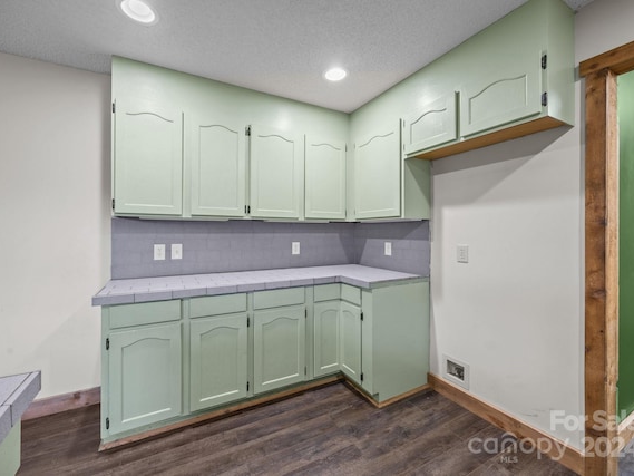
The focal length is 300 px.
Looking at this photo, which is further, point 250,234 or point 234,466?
point 250,234

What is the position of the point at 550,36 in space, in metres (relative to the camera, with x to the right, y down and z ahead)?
(1.12, -0.97, 1.49)

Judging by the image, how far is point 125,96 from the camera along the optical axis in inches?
74.4

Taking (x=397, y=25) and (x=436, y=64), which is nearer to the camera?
(x=397, y=25)

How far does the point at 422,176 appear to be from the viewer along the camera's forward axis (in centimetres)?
233

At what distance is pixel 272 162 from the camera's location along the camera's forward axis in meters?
2.37

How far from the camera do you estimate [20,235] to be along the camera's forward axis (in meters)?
1.91

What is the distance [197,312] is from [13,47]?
1990mm

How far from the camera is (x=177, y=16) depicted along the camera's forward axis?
62.0 inches

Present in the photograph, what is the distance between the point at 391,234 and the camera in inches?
106

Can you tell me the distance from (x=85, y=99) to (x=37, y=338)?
1.66 m

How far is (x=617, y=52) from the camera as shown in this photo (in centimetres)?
145

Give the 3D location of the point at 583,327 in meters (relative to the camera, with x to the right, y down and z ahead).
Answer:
(1.35, 0.45, 1.57)

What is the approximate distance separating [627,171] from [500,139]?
671 millimetres

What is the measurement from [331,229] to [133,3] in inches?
84.5

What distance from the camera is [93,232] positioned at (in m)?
2.10

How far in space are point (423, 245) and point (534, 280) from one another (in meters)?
0.78

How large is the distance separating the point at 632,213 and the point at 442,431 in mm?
1683

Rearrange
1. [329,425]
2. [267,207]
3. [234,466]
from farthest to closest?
1. [267,207]
2. [329,425]
3. [234,466]

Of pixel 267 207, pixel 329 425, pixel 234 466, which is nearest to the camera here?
pixel 234 466

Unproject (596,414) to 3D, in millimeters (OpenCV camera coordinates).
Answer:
(1355, 855, 1511)

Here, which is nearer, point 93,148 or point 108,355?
point 108,355

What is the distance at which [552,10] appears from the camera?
4.89 ft
